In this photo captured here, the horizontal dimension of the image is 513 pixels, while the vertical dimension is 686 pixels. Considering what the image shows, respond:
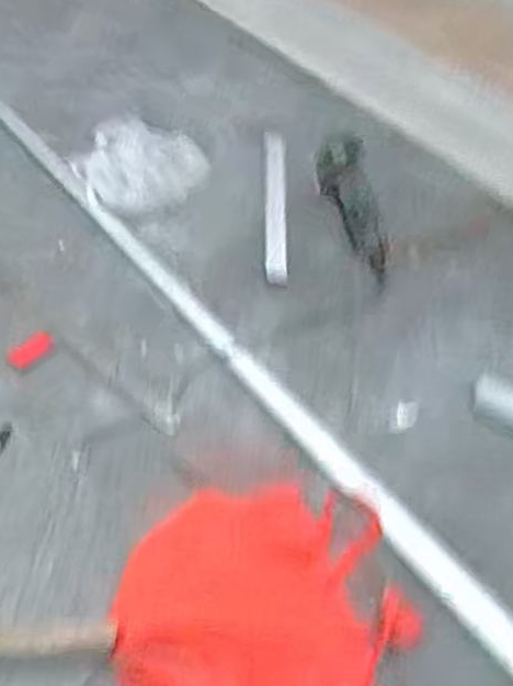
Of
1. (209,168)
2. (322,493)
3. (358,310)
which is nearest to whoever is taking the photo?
(322,493)

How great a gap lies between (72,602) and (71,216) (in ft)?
2.806

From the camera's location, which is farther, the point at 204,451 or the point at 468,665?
the point at 204,451

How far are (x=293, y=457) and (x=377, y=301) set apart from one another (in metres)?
0.416

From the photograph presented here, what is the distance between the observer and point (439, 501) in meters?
1.236

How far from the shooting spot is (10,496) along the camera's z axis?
1123 millimetres

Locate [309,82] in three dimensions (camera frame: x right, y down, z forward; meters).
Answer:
(0.138, -0.675, 2.070)

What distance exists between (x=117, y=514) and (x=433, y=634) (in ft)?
1.503

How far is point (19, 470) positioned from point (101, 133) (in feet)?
2.621

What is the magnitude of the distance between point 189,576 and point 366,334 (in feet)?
2.105

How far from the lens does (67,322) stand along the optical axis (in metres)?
1.391

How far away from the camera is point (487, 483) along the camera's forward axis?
1.224m

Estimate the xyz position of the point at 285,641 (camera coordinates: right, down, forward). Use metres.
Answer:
(0.034, 0.350, 0.894)

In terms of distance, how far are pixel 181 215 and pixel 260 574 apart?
78.6 cm

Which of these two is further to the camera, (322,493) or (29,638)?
(322,493)

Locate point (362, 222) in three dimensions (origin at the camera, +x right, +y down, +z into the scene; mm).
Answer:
(212, -240, 1582)

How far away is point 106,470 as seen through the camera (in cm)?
115.7

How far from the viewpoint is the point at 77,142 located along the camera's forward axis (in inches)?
66.05

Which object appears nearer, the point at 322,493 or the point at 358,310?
the point at 322,493

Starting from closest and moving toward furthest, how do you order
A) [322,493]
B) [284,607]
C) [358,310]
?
[284,607] < [322,493] < [358,310]

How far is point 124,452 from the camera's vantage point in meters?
1.172

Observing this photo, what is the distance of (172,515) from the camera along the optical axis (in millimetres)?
1078

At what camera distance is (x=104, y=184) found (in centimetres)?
160.4
